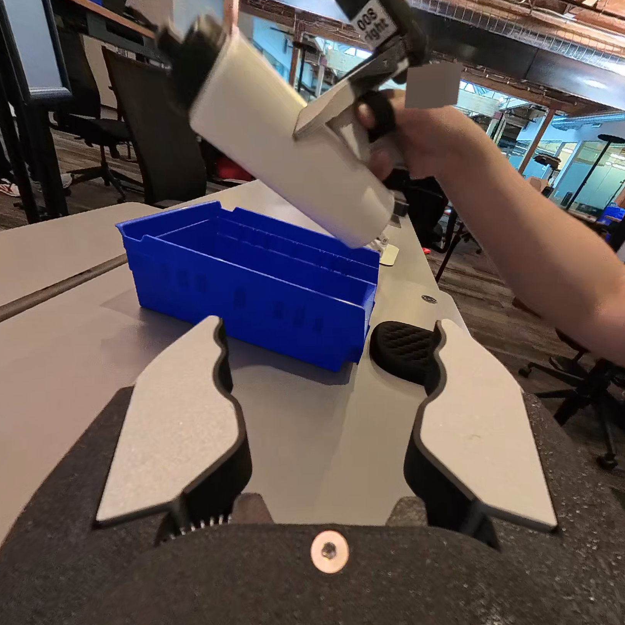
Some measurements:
Of the two, the blue plastic bin at (251,285) and the surface at (297,509), which one is farther back? blue plastic bin at (251,285)
Of the two, the surface at (228,400) and the grey worktop at (44,365), which one is farther back? grey worktop at (44,365)
Of the two, the surface at (201,225) and the surface at (597,344), which one is farther back? surface at (201,225)
Of the two, the surface at (378,11) and the surface at (182,209), which one is farther back? surface at (182,209)
How much distance separates the camera from the surface at (253,330) in centimetres? Digits only. 37.3
How far off is the blue plastic bin at (251,285) from the grey worktop at (44,365) in centimetres? Digits only. 20.1
